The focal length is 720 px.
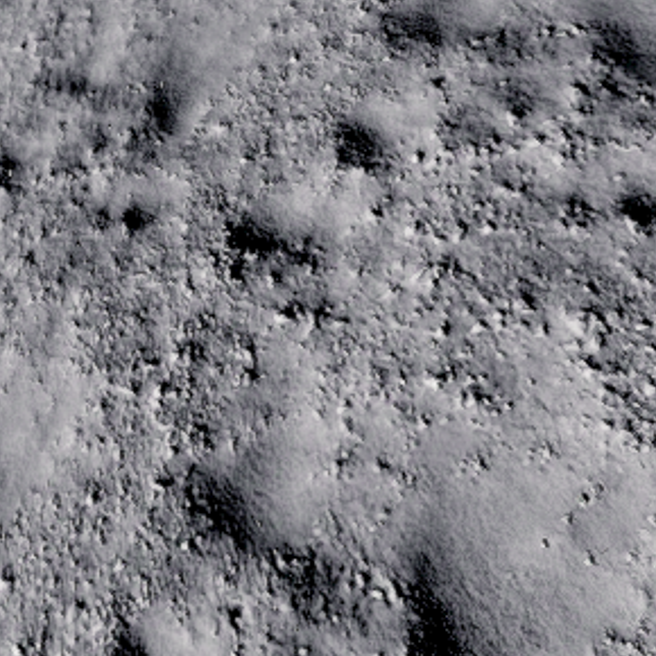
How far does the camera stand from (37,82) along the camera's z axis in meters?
8.82

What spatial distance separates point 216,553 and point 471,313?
2138 millimetres

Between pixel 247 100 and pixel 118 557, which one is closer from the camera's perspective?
pixel 118 557

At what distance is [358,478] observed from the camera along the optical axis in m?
4.15

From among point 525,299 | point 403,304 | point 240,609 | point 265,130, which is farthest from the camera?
point 265,130

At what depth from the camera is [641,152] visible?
4657 mm

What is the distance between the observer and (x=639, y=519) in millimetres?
3346

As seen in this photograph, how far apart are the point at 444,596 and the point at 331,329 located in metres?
2.01

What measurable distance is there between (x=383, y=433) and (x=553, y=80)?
277cm

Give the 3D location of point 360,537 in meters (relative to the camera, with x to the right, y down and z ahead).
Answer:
(0.19, 1.18, 3.92)

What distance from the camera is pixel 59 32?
30.3ft

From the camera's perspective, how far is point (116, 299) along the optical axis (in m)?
6.08

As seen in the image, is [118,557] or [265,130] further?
[265,130]

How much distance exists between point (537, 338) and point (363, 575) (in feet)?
5.51

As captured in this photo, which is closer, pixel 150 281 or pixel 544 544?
pixel 544 544

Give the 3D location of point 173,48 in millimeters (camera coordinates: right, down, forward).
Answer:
(-1485, -2588, 7868)

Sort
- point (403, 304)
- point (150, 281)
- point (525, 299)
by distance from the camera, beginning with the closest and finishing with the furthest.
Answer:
1. point (525, 299)
2. point (403, 304)
3. point (150, 281)

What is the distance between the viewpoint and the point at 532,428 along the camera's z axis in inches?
152

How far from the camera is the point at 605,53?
17.3 feet

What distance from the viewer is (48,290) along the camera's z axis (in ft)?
21.5

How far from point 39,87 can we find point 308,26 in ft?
11.2

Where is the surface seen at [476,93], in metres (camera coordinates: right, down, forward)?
(1.07, -1.59, 5.60)

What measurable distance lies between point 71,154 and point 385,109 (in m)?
3.38
